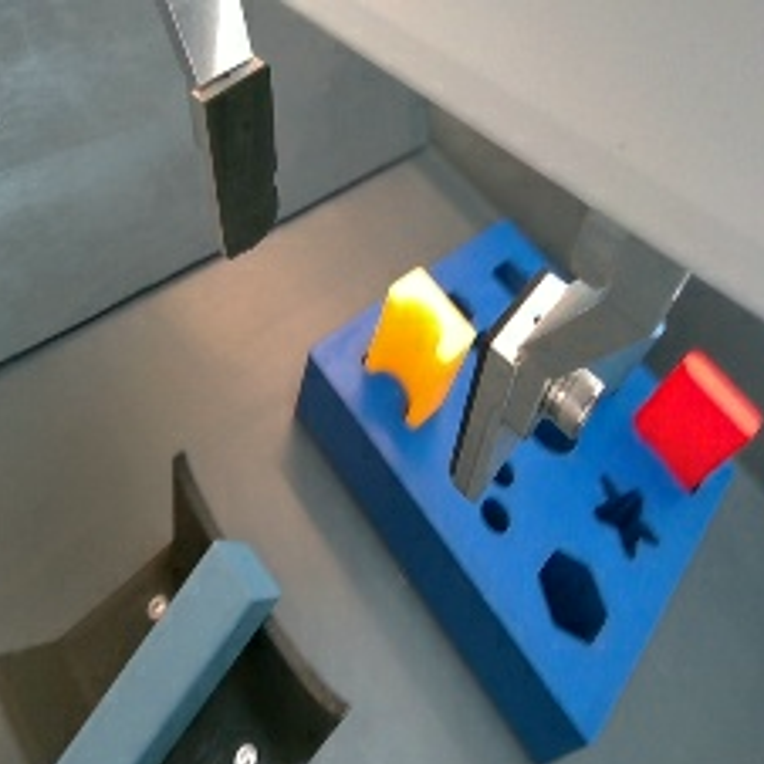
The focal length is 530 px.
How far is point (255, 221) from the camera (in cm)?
16.1
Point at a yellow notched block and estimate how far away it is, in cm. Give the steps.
Location: (424, 339)
Endpoints: (391, 371), (455, 306)
Size in the image = sqrt((455 - 391)**2 + (371 - 306)**2) = 91 px
Physical size ~ 5.4 cm
Depth = focal length * physical size / size in the image = 530 * 5.4 / 91 = 31.5 cm
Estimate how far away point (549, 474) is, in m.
0.34
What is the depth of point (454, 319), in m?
0.30
